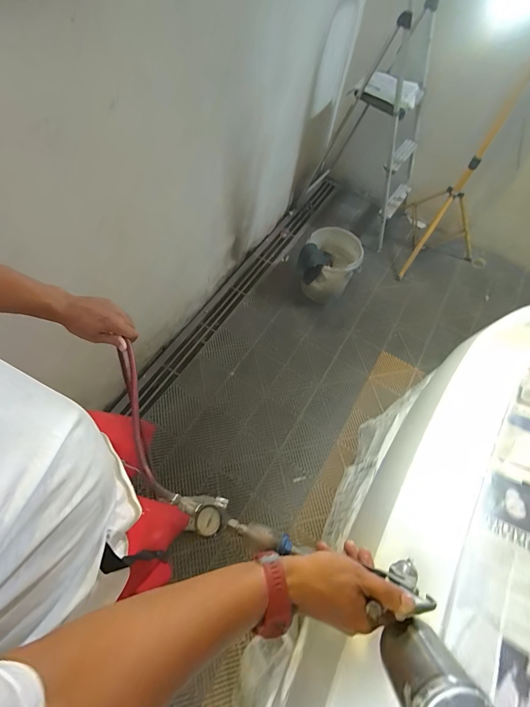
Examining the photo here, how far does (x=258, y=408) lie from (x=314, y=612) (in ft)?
3.68

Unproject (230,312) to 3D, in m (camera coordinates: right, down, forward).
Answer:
(-0.197, -0.233, 1.748)

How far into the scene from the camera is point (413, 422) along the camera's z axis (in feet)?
2.85

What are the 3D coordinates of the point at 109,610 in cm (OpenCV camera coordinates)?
(-14.2, 23.4, 28.0)

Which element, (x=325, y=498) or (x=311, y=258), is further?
(x=311, y=258)

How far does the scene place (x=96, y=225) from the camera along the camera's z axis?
3.381 feet

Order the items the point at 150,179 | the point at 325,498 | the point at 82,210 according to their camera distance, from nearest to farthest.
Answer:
the point at 150,179 < the point at 82,210 < the point at 325,498

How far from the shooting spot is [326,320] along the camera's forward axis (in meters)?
1.70

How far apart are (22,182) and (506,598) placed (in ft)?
4.83

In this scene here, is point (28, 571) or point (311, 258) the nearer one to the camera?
point (28, 571)

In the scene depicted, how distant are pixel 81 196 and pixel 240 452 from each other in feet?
3.66

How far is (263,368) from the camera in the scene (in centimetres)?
158.4

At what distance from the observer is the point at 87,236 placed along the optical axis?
105.1cm

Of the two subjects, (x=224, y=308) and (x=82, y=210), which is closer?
(x=82, y=210)

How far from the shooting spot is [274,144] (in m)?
1.35

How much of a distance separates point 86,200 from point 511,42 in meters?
1.68

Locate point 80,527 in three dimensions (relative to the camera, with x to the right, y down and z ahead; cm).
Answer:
(-20.5, 19.3, 34.2)

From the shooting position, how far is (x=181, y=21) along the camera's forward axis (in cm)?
69.6

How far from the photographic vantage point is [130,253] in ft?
3.62

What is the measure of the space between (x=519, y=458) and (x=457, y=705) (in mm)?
467

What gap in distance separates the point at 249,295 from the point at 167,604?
165.2 cm

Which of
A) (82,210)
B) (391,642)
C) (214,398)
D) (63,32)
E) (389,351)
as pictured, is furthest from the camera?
(389,351)

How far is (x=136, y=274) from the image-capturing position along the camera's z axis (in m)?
1.16
